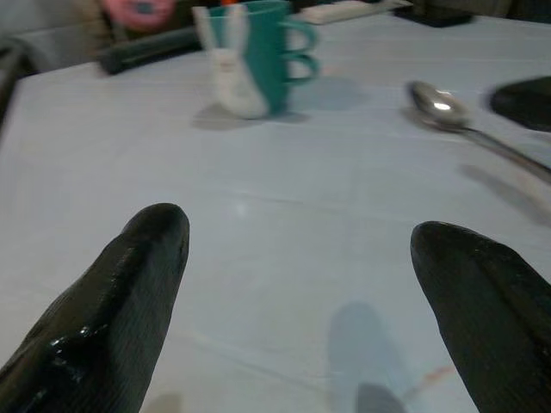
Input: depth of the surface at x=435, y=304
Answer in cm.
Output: 8.8 cm
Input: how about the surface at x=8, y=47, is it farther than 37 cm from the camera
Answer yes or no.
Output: Yes
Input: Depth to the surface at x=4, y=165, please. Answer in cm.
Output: 33.6 cm
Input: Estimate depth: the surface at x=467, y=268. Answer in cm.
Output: 7.5 cm
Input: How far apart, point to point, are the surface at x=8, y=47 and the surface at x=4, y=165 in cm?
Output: 63.9 cm
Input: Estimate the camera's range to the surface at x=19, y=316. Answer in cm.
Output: 18.4 cm
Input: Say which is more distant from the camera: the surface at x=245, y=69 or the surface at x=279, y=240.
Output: The surface at x=245, y=69
